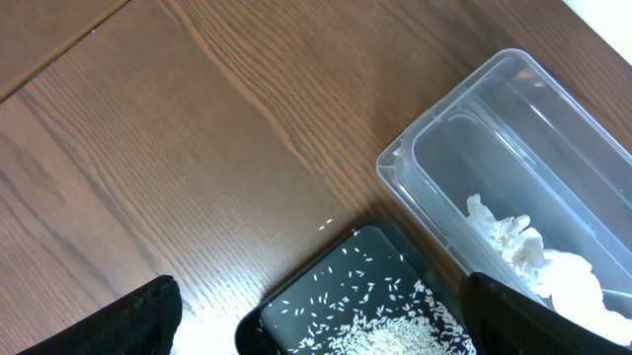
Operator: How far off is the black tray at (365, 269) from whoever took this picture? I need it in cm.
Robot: Depth: 33.2 cm.
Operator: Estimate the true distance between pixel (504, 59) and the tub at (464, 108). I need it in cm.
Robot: approx 7.4 cm
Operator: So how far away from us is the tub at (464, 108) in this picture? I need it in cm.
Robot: About 35.2 cm from the camera.
